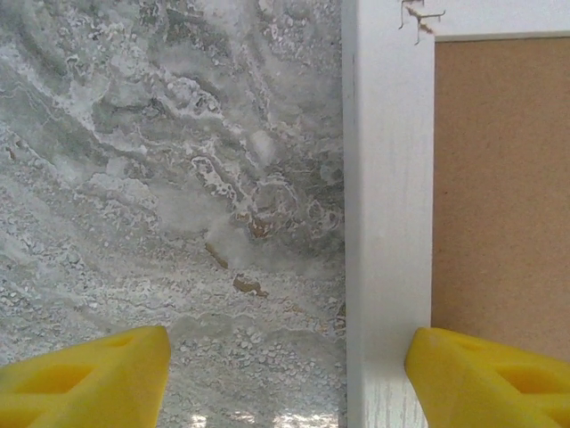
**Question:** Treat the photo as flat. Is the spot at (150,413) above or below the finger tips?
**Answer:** below

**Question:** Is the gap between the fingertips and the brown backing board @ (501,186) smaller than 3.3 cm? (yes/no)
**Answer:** no

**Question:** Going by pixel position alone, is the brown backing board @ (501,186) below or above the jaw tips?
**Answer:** above

